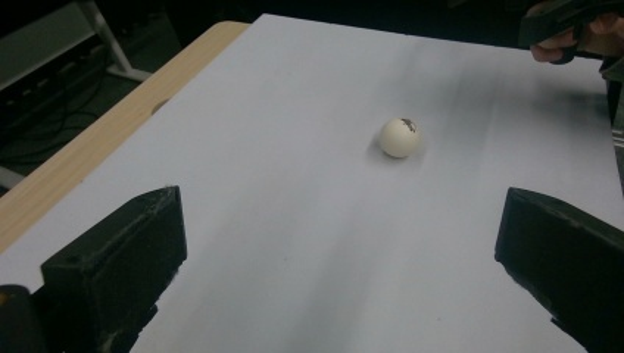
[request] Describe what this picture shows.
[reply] A small off-white ball with a dark mark sits on a white surface between two black gripper jaws, with part of a hand holding something dark at the top right.
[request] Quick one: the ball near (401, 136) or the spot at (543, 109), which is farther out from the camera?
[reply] the spot at (543, 109)
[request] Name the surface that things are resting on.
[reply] A white-covered table with a wooden edge
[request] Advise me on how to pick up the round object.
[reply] Center the jaws around it and close them gently so it doesn't roll away.
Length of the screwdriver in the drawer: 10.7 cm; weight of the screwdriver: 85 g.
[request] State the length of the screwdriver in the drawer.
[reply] The screwdriver in the drawer is 10.7 cm long.
